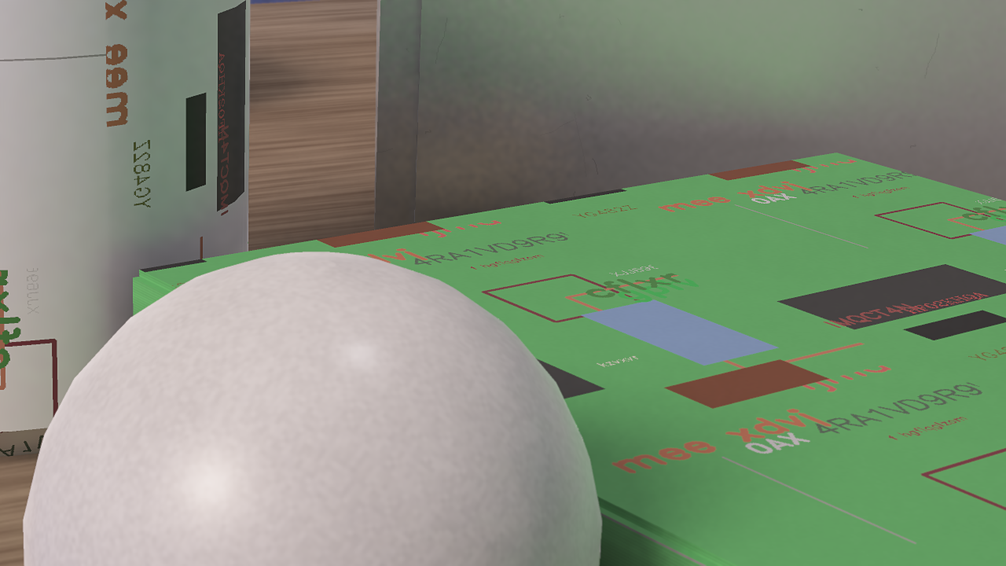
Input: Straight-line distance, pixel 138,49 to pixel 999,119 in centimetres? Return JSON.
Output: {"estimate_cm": 17.2}
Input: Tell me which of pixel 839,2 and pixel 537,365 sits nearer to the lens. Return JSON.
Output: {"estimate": "pixel 537,365"}
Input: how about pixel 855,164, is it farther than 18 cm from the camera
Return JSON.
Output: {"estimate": true}
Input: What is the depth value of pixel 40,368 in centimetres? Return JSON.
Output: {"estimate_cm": 30.7}
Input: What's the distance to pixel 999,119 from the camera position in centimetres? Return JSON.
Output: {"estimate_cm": 40.4}
